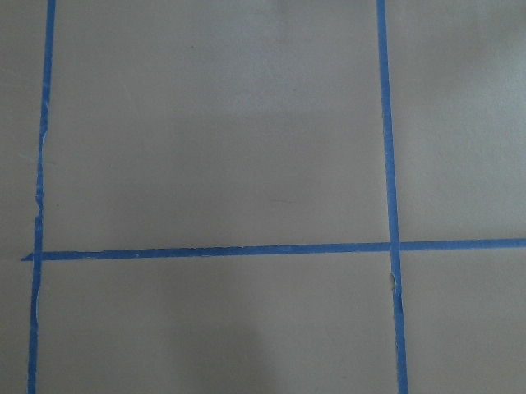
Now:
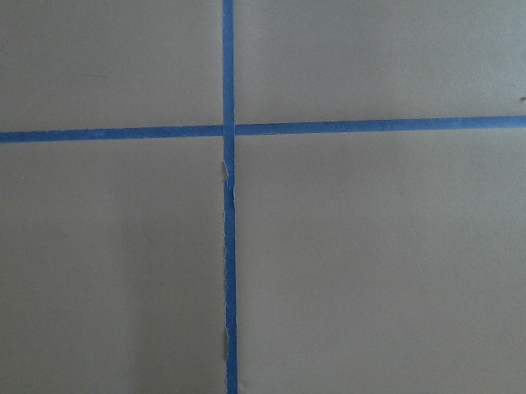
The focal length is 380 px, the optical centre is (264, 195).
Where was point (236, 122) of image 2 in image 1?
[400, 240]
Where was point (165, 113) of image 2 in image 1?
[341, 232]
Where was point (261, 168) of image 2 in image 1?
[423, 278]
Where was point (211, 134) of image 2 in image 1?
[380, 249]
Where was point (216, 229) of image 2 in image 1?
[388, 329]
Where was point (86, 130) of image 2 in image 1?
[275, 246]
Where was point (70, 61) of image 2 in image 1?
[260, 188]
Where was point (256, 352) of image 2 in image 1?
out of view
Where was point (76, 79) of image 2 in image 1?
[266, 203]
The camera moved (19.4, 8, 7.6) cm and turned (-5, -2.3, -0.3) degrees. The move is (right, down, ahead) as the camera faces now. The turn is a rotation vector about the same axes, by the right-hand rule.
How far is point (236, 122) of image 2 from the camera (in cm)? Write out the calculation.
Match in image 1: (400, 240)
Lens distortion: small
Corrected for the turn = (400, 240) rotated by (5, 2.3, 0.3) degrees = (416, 208)
Shift in x = 416 - 236 = 180 px
Pixels from centre = 416 - 264 = 152 px
Depth = (focal length * move right - pixels from centre * move ahead) / shift = (380 * 19.4 - 152 * 7.6) / 180 = (7372 - 1155.2) / 180 = 6216.8 / 180 = 34.5 cm
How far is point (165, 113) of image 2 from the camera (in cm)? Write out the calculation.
Match in image 1: (341, 232)
Lens distortion: small
Corrected for the turn = (341, 232) rotated by (5, 2.3, 0.3) degrees = (357, 199)
Shift in x = 357 - 165 = 192 px
Pixels from centre = 357 - 264 = 93 px
Depth = (focal length * move right - pixels from centre * move ahead) / shift = (380 * 19.4 - 93 * 7.6) / 192 = (7372 - 706.8) / 192 = 6665.2 / 192 = 34.7 cm
